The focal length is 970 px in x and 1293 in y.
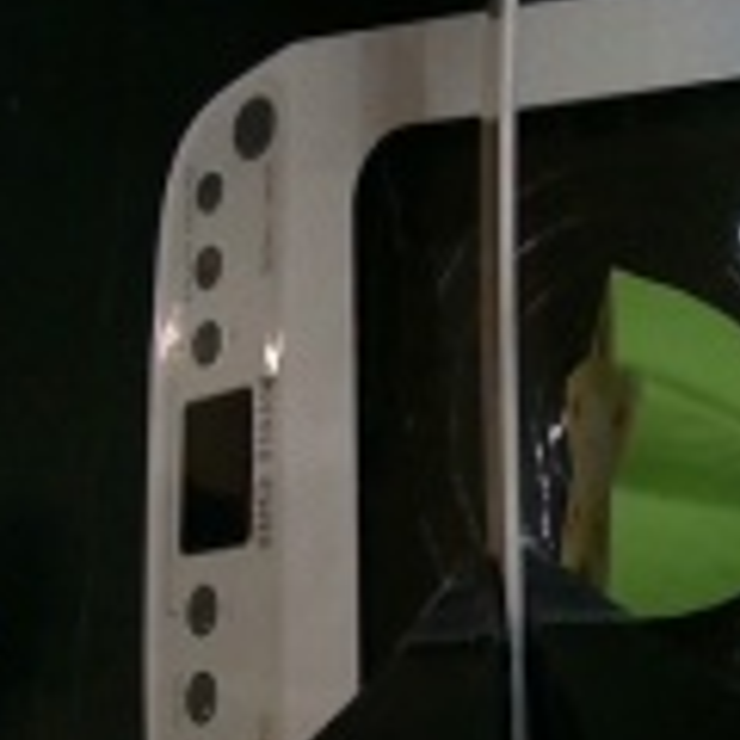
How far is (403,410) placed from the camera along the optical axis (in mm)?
241

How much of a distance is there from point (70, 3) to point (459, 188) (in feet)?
0.479

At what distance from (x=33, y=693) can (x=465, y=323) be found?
0.451 ft

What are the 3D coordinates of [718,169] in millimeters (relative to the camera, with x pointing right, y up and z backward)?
(82, 35, -225)

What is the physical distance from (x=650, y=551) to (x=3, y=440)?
0.188 meters

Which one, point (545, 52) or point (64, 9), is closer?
point (545, 52)

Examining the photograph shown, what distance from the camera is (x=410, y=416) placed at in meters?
0.241

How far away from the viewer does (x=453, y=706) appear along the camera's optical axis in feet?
0.310

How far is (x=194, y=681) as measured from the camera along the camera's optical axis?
23.1 centimetres

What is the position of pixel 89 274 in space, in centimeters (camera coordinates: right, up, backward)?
(-8.1, 2.0, -29.3)

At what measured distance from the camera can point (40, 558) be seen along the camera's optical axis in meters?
0.274

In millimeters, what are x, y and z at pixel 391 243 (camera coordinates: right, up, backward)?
(6, 24, -251)

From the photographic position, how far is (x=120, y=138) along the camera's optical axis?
0.994ft

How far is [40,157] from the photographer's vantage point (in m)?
0.309

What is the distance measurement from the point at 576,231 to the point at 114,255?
0.137 m

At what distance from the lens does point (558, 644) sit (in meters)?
0.107

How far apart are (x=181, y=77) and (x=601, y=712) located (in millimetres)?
242

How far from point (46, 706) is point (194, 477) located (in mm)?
66

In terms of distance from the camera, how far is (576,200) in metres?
0.235
